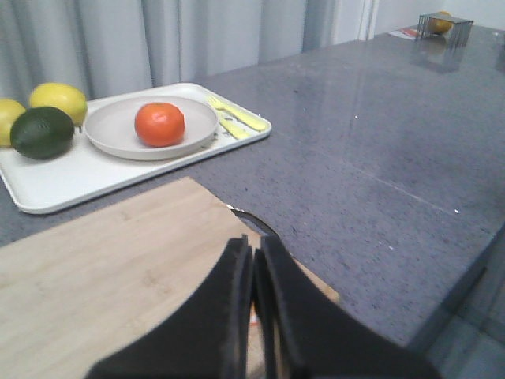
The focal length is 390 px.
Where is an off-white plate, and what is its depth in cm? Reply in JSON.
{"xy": [109, 126], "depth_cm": 62.5}
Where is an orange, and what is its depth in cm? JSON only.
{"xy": [160, 128], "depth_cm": 53.6}
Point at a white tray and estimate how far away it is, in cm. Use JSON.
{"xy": [43, 187], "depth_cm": 47.6}
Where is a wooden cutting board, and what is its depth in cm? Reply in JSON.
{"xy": [91, 282], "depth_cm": 33.8}
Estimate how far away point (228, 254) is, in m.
0.107
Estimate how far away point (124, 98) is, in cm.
71.9
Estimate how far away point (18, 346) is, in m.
0.285
